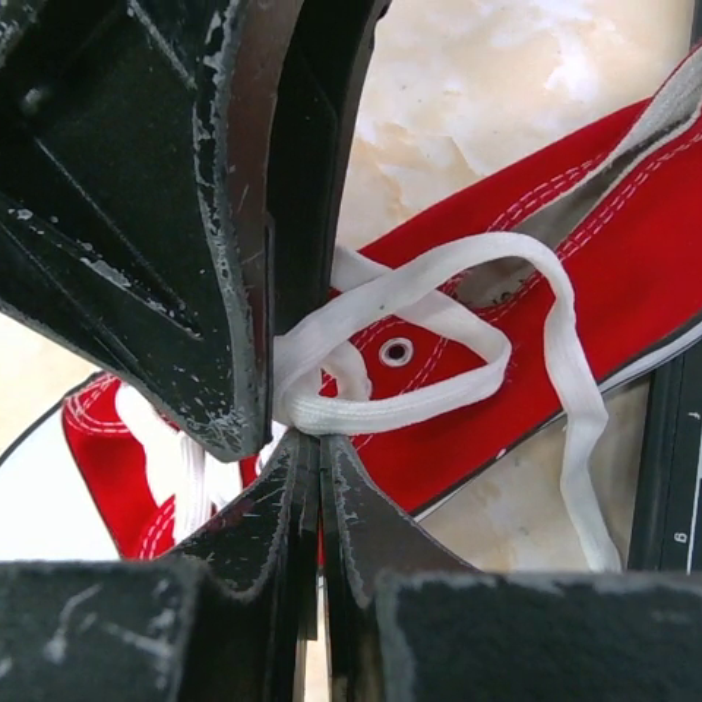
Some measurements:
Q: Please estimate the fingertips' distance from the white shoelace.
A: About 3.8 cm
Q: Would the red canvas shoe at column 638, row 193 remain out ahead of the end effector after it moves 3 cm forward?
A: Yes
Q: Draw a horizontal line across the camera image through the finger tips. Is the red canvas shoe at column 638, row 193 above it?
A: Yes
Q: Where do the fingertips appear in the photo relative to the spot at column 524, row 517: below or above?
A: Above
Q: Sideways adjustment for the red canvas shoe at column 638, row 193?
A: 7.7 cm to the right
